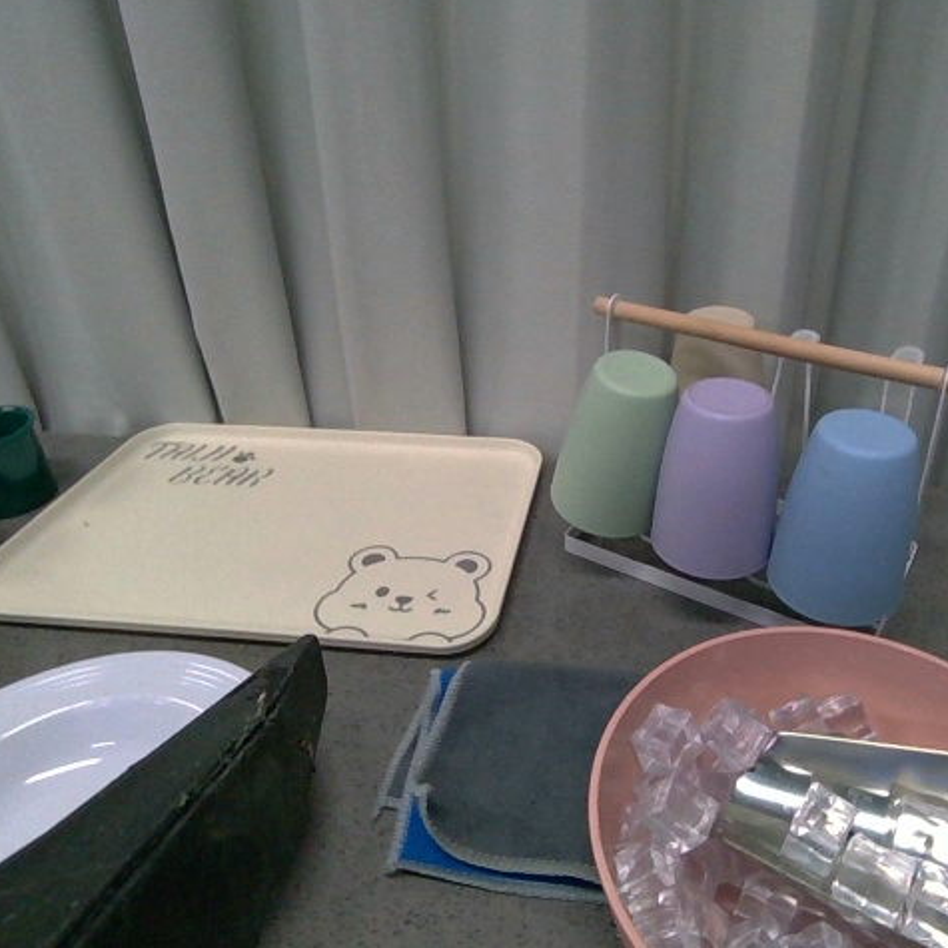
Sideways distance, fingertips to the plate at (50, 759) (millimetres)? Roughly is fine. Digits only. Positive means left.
+283
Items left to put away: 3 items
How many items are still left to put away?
3 items
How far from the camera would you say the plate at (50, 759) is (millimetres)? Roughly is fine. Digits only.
416
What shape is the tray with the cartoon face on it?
Rectangular with rounded corners
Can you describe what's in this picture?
A dark countertop in front of a grey curtain holds a cream bear tray, a white dish, folded cloths, a rack of pastel cups, and a pink bowl with clear ice-like cubes and a shiny metal container.
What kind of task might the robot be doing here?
Probably handling or tidying tableware
